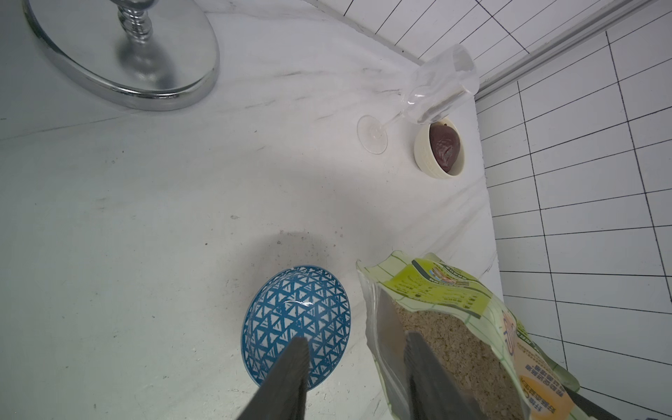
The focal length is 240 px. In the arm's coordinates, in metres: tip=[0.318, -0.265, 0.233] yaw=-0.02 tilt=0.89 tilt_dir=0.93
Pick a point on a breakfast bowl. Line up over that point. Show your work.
Breakfast bowl: at (294, 319)
Spot straight below the gripper: (234, 293)
Gap right in the image ≈ 0.053 m
Gap up in the image ≈ -0.025 m
Image right, in the arm's axes = (cos(yaw), sin(yaw)) = (cos(-0.02), sin(-0.02)) = (1.000, -0.020)
Image up, in the arm's axes = (-sin(yaw), cos(yaw)) = (0.020, 1.000)
Move = gap right × image right + gap up × image up = 0.053 × (1.000, -0.020) + (-0.025) × (0.020, 1.000) = (0.052, -0.026) m
Goal = tip + move = (0.318, -0.265) + (0.052, -0.026) = (0.370, -0.291) m
Length of the move = √(0.052² + (-0.026)²) = 0.058 m
Lined up before moving (within 0.02 m)? 0.058 ≥ 0.02, so no
